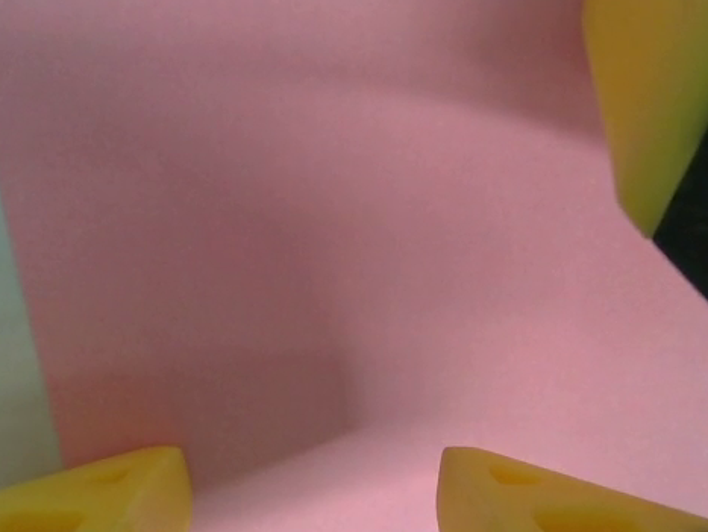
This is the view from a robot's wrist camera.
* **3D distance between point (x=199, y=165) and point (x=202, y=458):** 5 cm.
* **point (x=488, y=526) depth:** 7 cm.
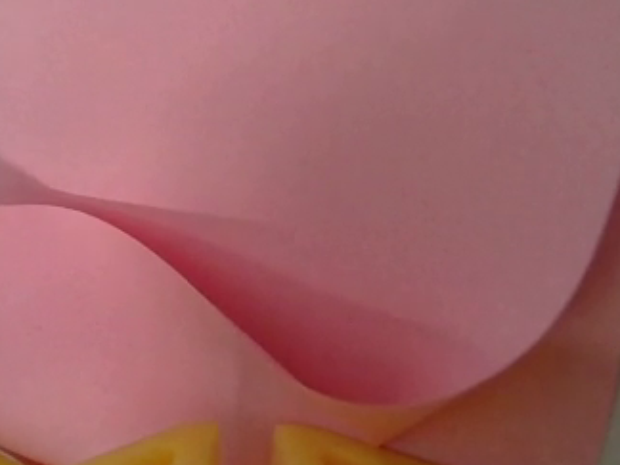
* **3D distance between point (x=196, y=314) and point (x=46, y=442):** 5 cm.
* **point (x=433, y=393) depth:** 7 cm.
